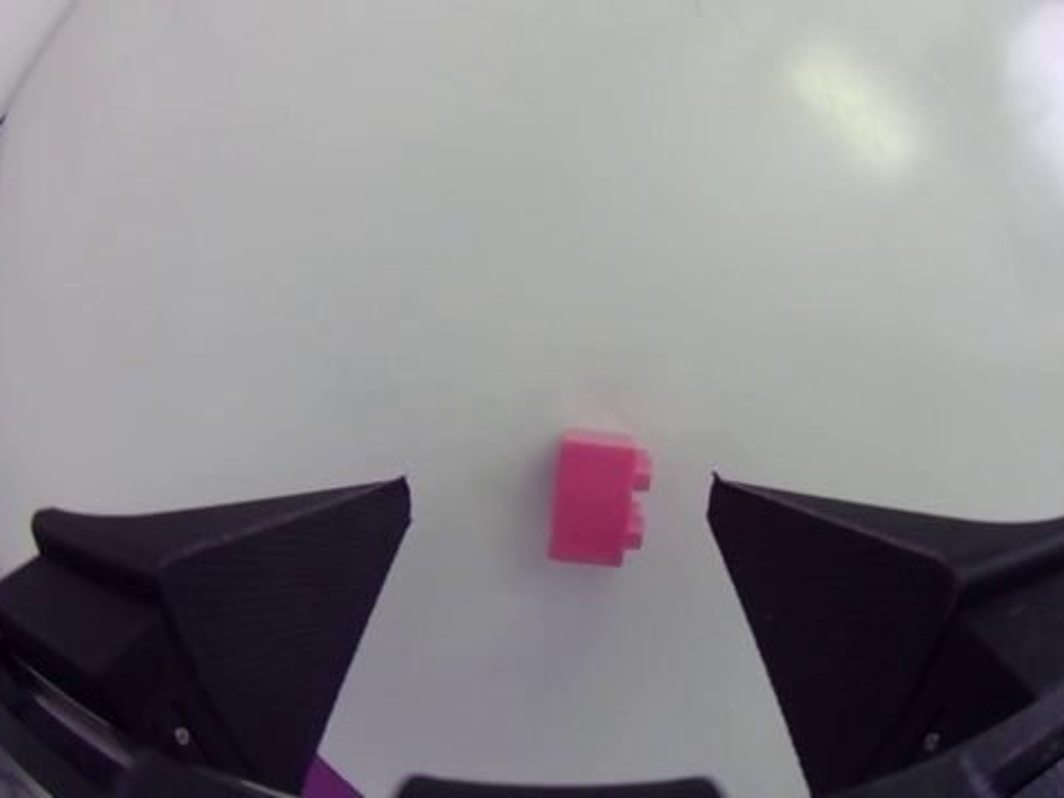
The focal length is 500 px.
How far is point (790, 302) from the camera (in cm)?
14.8
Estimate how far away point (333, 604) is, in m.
0.073
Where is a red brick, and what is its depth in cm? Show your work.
Pixel: (597, 497)
Opposite edges: (553, 493), (639, 501)
Span in the image = √((639 − 553)² + (501 − 493)²) = 86 px
Real span ≈ 2.2 cm
Depth = focal length × real span / span in the image = 500 × 2.2 / 86 = 12.8 cm
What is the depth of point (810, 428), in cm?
14.6
